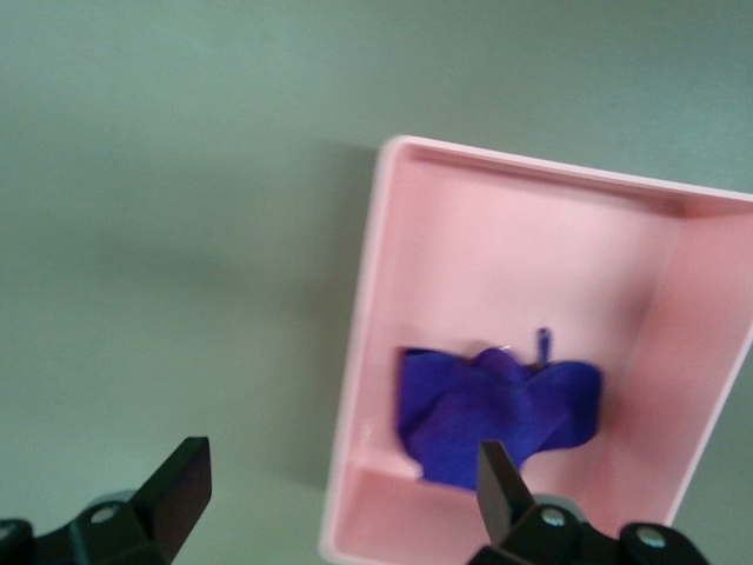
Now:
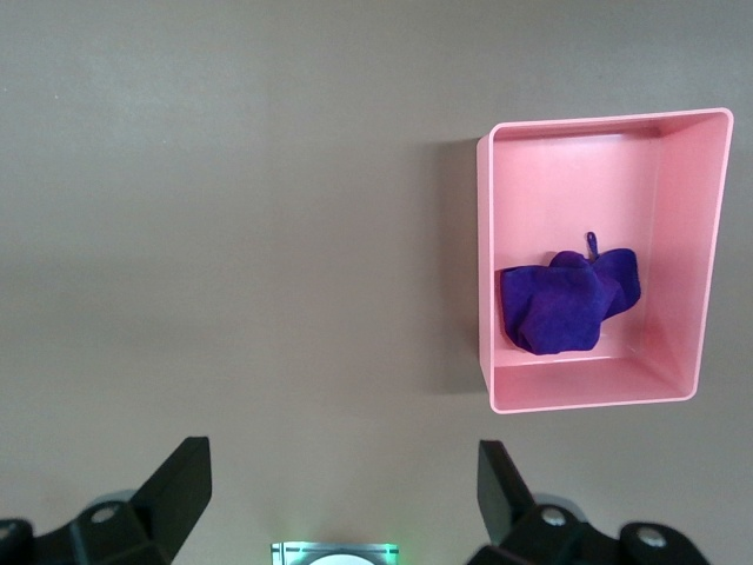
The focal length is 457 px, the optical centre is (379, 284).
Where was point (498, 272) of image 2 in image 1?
[399, 349]
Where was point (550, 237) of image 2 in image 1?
[485, 319]
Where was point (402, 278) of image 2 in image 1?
[270, 323]
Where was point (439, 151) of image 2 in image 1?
[350, 159]
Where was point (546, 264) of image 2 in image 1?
[470, 357]
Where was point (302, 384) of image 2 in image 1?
[121, 422]
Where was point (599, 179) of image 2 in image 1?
[576, 256]
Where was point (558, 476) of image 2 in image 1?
out of view
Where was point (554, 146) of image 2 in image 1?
[520, 192]
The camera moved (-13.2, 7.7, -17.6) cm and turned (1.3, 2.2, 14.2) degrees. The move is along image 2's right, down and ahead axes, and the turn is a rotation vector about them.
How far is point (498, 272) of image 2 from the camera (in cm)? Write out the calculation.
Match in image 1: (399, 349)
Lens distortion: small
Without the rotation = (399, 349) rotated by (-1.3, -2.2, -14.2) degrees = (398, 355)
Parallax in x = 398 - 498 = -100 px
Pixels from centre = 398 - 379 = 19 px
Depth = (focal length · move right - pixels from centre · move ahead) / parallax = (457 · (-13.2) - 19 · (-17.6)) / (-100) = (-6032.4 - (-334.4)) / (-100) = -5698 / (-100) = 57.0 cm
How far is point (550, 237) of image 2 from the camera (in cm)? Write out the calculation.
Match in image 1: (485, 319)
Lens distortion: small
Without the rotation = (485, 319) rotated by (-1.3, -2.2, -14.2) degrees = (474, 304)
Parallax in x = 474 - 550 = -76 px
Pixels from centre = 474 - 379 = 95 px
Depth = (focal length · move right - pixels from centre · move ahead) / parallax = (457 · (-13.2) - 95 · (-17.6)) / (-76) = (-6032.4 - (-1672)) / (-76) = -4360.4 / (-76) = 57.4 cm
